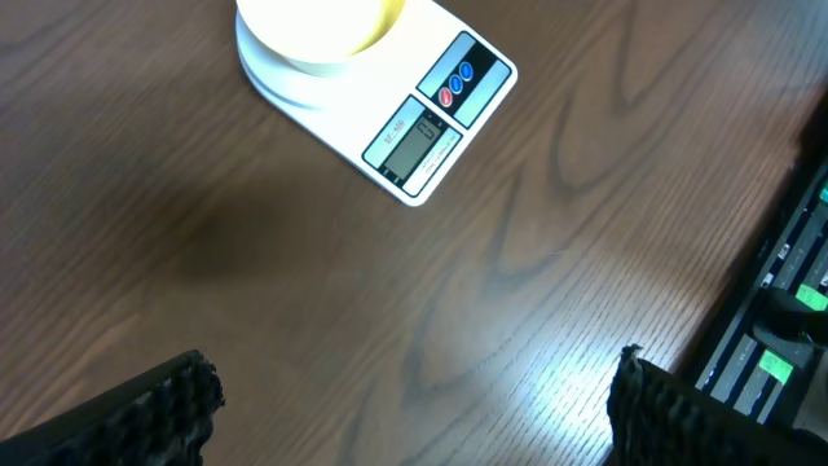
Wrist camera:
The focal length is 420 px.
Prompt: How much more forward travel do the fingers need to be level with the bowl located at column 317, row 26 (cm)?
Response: around 28 cm

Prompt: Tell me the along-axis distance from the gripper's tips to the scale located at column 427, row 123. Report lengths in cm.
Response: around 28 cm

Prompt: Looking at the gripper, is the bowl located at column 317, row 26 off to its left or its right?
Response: left

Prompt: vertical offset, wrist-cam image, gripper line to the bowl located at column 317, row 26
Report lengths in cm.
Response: up: 7 cm

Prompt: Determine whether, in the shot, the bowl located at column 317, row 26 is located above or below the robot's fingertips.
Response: above

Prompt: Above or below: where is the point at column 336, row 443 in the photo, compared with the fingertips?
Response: below

